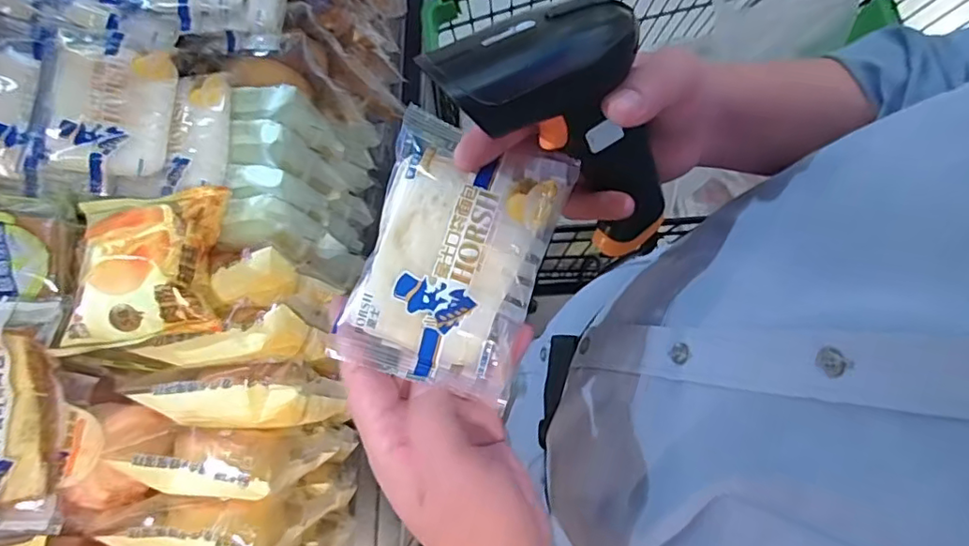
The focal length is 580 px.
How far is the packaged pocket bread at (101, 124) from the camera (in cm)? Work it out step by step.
Opposite edges: (105, 34), (105, 195)
Actual span ≈ 11.4 cm
Span in the image = 195 - 34 = 161 px
Distance from the camera = focal length × actual span / span in the image = 580 × 11.4 / 161 = 41.1 cm
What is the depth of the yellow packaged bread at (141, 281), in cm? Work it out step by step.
Opposite edges: (65, 327), (218, 326)
Actual span ≈ 10.1 cm
Span in the image = √((218 - 65)² + (327 - 326)²) = 153 px
Distance from the camera = focal length × actual span / span in the image = 580 × 10.1 / 153 = 38.3 cm
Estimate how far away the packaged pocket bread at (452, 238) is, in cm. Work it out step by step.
Opposite edges: (456, 128), (383, 373)
Actual span ≈ 12.5 cm
Span in the image = √((456 - 383)² + (373 - 128)²) = 256 px
Distance from the camera = focal length × actual span / span in the image = 580 × 12.5 / 256 = 28.3 cm
